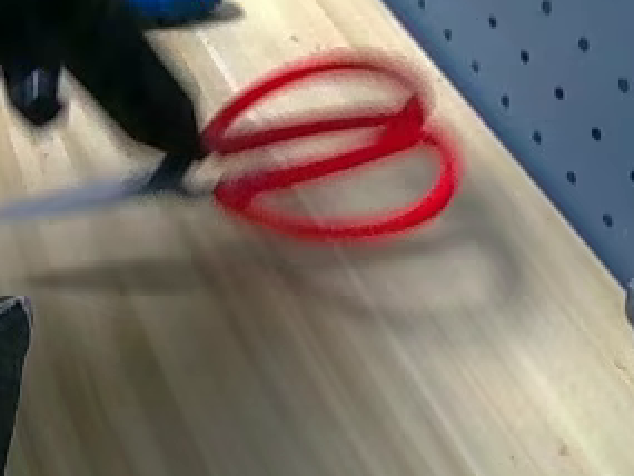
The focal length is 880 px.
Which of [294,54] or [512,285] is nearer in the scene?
[512,285]

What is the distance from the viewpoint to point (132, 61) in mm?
250

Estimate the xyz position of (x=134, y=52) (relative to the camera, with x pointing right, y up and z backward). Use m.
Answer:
(-0.052, 0.053, -0.249)

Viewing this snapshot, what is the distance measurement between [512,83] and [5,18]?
0.228 m

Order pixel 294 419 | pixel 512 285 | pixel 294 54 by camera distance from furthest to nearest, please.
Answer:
pixel 294 54 > pixel 512 285 > pixel 294 419

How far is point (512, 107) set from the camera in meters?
0.382

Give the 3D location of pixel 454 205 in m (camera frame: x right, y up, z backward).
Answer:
(0.055, 0.013, -0.357)

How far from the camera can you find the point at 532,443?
0.951 feet

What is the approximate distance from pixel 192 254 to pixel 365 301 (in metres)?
0.065

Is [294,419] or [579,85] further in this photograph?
[579,85]

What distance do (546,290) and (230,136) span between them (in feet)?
0.433

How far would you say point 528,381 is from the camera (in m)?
0.306

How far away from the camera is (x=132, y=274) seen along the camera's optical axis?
1.002 ft

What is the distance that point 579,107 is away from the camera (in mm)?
346

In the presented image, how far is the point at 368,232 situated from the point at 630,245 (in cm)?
10.2

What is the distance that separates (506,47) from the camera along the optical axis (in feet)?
1.229

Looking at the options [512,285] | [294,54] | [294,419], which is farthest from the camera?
[294,54]

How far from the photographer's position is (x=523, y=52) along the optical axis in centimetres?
36.6

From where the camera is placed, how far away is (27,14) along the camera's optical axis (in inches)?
8.56

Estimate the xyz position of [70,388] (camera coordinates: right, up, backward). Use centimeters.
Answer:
(-7.8, -4.7, -27.1)

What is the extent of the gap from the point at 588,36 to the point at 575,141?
0.043 metres

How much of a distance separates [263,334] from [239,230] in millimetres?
47
